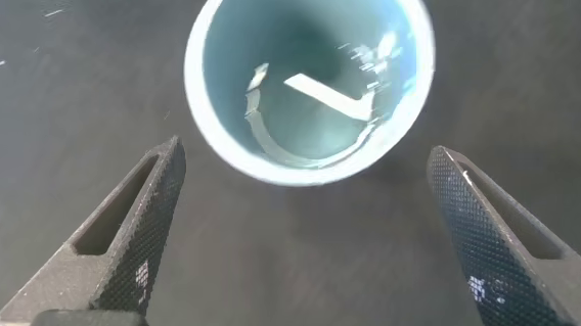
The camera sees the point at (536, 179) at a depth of 192 mm.
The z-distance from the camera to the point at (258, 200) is 205 mm.
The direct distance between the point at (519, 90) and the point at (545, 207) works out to 69 mm.
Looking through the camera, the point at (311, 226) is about 202 mm away.
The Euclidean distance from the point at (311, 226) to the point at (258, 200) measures 36 mm.
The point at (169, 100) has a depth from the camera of 209 mm.
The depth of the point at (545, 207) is 192 mm.
